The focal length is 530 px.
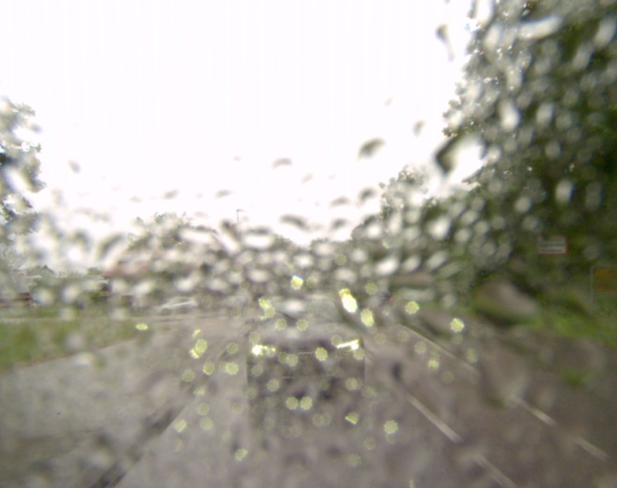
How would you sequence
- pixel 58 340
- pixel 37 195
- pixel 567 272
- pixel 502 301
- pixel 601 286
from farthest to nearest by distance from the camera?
pixel 502 301 > pixel 567 272 > pixel 37 195 > pixel 58 340 > pixel 601 286

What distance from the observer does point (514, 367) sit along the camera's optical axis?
9919mm

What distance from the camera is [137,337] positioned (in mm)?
17088

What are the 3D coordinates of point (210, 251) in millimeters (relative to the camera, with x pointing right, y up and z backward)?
(-9583, -886, -51394)

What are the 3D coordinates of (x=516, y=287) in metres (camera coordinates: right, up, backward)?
(9.28, -2.01, -23.46)

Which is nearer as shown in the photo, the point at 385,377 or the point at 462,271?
the point at 385,377

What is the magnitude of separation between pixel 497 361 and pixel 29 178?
16279mm

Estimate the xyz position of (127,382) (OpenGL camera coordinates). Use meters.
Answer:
(-3.17, -2.42, -8.93)

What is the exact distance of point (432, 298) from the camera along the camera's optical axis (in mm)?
33682

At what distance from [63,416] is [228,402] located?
2.26 m

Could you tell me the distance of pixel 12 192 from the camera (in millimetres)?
15734

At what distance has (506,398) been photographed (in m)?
7.26

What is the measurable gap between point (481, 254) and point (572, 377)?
1679 cm

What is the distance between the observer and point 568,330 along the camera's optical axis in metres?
14.0

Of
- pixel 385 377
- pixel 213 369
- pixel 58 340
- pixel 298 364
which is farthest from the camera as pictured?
pixel 58 340

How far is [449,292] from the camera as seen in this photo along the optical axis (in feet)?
106

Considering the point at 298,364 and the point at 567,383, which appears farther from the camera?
the point at 567,383

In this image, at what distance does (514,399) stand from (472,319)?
52.6 feet

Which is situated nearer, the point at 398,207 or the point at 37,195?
the point at 37,195

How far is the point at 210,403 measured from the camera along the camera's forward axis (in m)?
7.58

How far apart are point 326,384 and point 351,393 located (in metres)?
1.00

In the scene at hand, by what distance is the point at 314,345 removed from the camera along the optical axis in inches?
294

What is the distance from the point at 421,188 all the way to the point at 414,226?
17.7m
